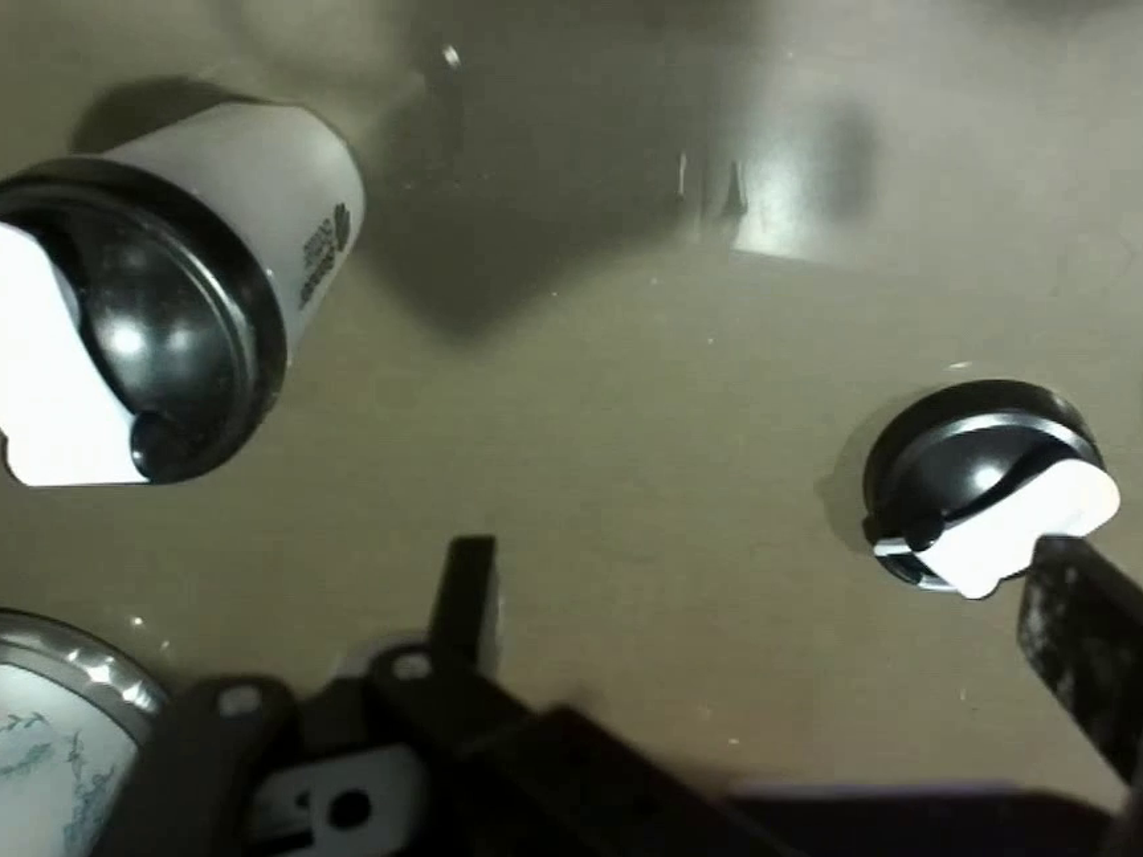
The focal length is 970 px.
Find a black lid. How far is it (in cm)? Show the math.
Pixel: (183, 326)
Opposite edges: (84, 339), (235, 233)
Size in pixels = sqrt((235 - 84)^2 + (339 - 233)^2) = 184 px
Real size: about 5.0 cm
Distance from the camera = focal length * real size / size in pixels = 970 * 5.0 / 184 = 26.4 cm
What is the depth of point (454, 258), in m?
0.40
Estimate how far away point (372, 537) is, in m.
0.49
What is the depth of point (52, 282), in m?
0.23
